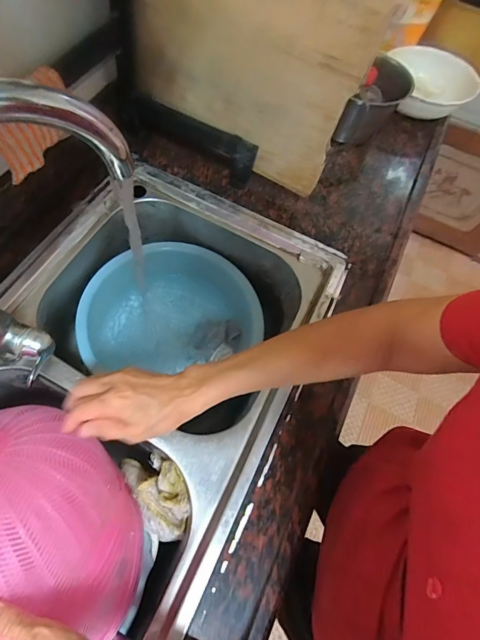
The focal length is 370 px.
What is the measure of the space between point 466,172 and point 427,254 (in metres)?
0.340

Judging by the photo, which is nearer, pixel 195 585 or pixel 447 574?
pixel 447 574

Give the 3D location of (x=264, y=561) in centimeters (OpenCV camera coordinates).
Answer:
(2.1, 26.9, 43.6)

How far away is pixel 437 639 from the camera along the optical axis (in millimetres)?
268

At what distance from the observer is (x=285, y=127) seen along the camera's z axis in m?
0.560

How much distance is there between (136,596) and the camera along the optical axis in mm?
460

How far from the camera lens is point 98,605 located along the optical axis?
0.364 meters

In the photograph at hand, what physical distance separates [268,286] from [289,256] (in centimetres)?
6.7

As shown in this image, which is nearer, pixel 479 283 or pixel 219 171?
pixel 219 171

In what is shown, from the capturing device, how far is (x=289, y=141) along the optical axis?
0.575 meters

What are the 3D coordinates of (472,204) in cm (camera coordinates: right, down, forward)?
(95.7, -49.7, 173.9)

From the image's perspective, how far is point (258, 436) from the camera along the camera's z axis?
19.67 inches

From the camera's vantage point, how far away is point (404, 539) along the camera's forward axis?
1.064 ft

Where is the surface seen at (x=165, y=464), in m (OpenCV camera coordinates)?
(-0.102, 0.186, 0.478)

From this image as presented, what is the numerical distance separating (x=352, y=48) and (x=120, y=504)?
587 mm

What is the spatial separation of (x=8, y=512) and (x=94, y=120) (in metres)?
0.329

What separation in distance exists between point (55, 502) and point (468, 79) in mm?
1150

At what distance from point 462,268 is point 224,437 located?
61.38 inches

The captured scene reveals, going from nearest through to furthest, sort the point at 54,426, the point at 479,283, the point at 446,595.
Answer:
1. the point at 446,595
2. the point at 54,426
3. the point at 479,283

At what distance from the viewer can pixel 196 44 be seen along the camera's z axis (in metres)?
0.507

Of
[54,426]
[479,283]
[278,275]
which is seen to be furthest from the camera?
[479,283]

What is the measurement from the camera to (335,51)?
44.5cm

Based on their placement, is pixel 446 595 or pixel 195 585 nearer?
pixel 446 595
